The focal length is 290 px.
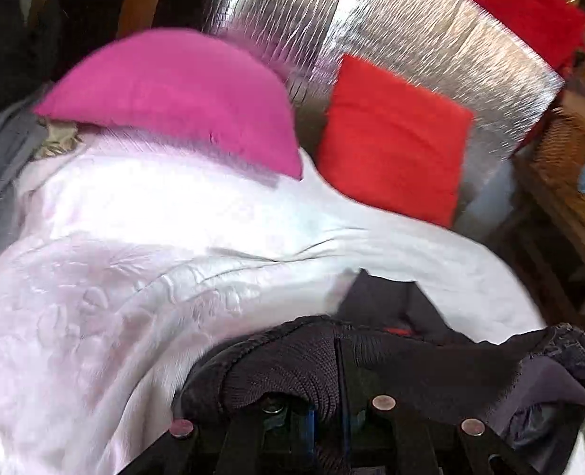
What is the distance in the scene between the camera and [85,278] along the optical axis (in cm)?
26.4

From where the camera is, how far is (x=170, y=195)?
14.31 inches

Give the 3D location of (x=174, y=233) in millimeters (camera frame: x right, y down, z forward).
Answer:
(-152, -8, 354)

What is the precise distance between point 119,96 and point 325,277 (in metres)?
0.374

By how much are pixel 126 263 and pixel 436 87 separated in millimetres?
850

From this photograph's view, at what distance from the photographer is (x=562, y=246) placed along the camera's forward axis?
70.3 centimetres

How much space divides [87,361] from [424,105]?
843 millimetres

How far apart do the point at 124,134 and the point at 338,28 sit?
592mm

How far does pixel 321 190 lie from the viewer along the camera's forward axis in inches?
18.56

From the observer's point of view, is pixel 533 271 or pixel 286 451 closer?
pixel 286 451

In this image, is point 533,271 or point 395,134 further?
point 533,271

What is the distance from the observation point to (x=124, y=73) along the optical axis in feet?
0.959

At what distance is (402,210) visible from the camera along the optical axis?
0.637 metres

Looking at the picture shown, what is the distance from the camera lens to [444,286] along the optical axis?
17.13 inches

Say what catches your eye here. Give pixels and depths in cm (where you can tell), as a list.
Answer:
- wicker basket (564, 151)
- white bed (133, 279): 28.1 cm
- red cushion (394, 137): 64.1 cm
- pink pillow (181, 94): 31.8 cm
- silver foil panel (417, 33): 58.9 cm

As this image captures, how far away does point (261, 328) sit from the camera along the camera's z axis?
0.942 ft

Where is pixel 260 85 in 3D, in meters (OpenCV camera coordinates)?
(-0.048, -0.209, 0.360)

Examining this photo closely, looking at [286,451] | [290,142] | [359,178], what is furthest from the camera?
[359,178]
